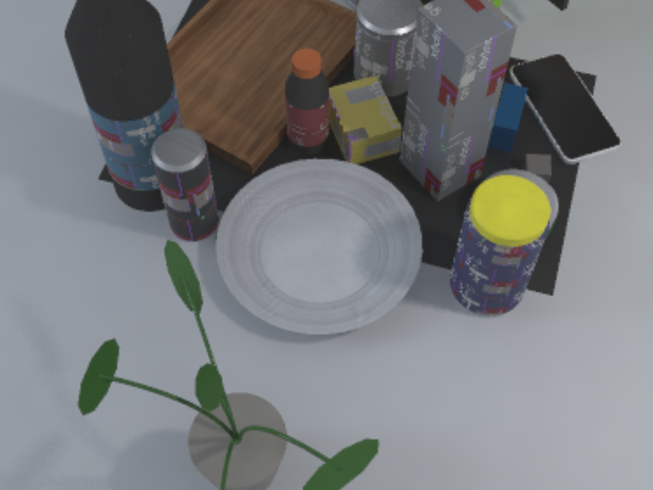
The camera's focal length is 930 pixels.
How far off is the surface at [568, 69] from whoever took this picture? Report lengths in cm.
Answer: Somewhere near 110.4 centimetres.
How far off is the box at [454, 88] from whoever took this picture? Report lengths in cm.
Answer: Somewhere near 86.2 centimetres.
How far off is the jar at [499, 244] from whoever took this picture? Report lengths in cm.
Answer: Somewhere near 82.7 centimetres.
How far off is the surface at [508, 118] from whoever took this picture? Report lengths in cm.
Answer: Somewhere near 102.4 centimetres.
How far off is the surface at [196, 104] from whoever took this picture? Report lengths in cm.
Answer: Somewhere near 108.2 centimetres.
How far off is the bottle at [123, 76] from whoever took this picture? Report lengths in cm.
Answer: Somewhere near 82.2 centimetres.
